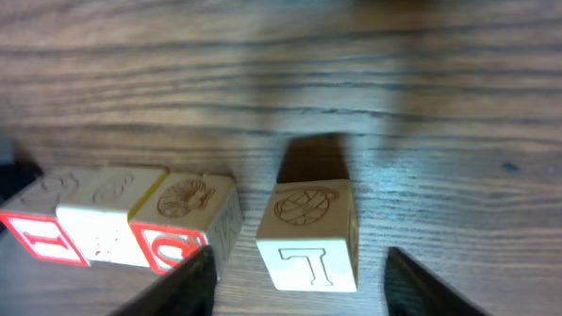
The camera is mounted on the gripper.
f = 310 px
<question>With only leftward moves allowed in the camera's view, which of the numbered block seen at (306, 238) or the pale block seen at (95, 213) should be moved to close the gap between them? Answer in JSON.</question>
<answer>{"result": "the numbered block"}</answer>
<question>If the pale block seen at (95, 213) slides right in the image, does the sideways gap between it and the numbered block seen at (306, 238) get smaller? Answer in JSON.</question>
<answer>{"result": "yes"}</answer>
